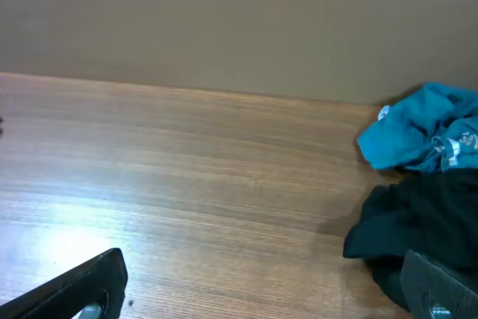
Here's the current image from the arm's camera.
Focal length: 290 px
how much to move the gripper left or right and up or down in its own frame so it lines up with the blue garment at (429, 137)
Shift 24.3 cm right and 8.2 cm down.
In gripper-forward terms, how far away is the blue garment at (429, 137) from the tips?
The blue garment at (429, 137): 34.4 cm.
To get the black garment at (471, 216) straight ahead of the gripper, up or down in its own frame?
The gripper should go down.
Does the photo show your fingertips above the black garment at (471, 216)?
No.
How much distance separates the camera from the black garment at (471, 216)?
Around 30.4 cm.
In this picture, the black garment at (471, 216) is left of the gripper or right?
Right, as far as I can tell.
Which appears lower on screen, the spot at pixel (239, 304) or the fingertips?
The spot at pixel (239, 304) is lower in the image.
